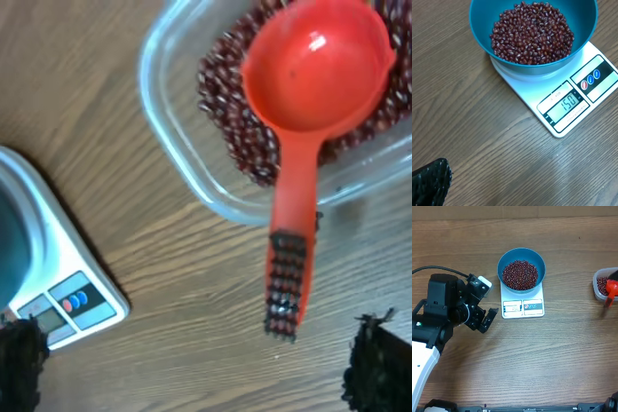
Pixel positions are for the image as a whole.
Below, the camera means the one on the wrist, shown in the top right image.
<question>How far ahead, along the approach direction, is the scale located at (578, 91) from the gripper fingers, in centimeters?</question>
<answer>20.4 centimeters</answer>
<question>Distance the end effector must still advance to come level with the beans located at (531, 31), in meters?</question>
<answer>0.234 meters</answer>
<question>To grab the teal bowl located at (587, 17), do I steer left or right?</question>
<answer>Right</answer>
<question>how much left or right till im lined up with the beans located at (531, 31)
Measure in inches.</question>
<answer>Left 0.6 inches</answer>
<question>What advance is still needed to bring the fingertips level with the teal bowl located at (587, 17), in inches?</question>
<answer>8.6 inches</answer>
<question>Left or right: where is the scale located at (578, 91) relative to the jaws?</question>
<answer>Right</answer>
